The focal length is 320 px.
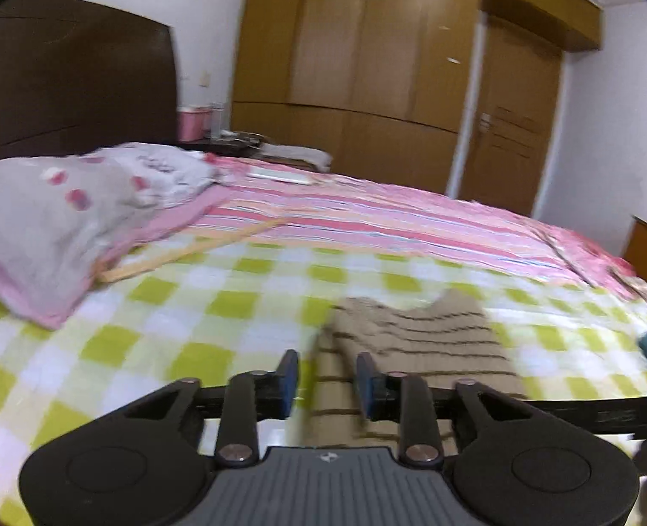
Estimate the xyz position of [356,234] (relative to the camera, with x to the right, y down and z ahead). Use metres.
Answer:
(0.070, -0.060, 0.666)

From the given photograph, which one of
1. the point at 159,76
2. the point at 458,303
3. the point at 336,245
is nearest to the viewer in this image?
the point at 458,303

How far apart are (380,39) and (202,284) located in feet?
7.135

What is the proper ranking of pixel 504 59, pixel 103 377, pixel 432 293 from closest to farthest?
pixel 103 377, pixel 432 293, pixel 504 59

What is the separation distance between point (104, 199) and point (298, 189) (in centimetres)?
62.9

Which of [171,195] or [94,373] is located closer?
[94,373]

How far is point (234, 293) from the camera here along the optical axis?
393 millimetres

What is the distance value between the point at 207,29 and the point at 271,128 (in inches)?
35.07

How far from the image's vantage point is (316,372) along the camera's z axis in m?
0.284

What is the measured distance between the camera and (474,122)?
8.054 ft

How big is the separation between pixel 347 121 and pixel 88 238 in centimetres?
202.1

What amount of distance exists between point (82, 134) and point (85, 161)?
372mm

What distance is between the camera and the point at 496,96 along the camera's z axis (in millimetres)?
2317

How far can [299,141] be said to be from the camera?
2.152m

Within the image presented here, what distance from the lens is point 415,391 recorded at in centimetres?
8.7

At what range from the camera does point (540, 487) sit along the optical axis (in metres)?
0.039

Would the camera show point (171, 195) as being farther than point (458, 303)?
Yes

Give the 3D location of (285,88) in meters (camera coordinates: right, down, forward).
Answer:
(-0.269, -1.229, 1.987)

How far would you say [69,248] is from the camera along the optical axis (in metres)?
0.320

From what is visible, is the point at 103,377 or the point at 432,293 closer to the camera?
the point at 103,377

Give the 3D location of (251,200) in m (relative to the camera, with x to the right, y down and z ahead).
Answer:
(-0.188, -0.164, 0.806)

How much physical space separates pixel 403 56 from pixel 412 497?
239.1 centimetres

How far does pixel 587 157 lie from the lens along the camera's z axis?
1.997m
